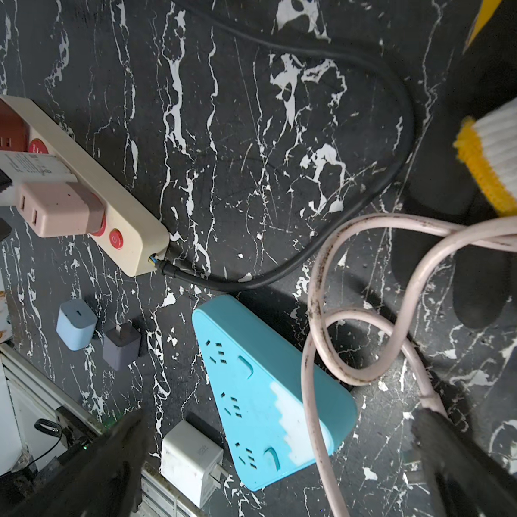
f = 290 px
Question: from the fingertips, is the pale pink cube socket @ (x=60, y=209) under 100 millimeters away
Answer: no

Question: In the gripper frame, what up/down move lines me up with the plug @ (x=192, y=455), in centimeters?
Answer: down by 19.7 centimeters

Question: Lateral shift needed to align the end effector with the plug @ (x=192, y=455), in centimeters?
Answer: left by 9.1 centimeters

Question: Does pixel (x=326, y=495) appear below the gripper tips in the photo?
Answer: yes

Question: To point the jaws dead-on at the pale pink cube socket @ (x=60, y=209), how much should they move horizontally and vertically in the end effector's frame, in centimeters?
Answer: left by 17.2 centimeters and up by 2.3 centimeters

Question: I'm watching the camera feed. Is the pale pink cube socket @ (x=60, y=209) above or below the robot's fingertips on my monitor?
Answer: above

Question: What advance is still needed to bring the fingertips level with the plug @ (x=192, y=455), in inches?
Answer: about 4.4 inches

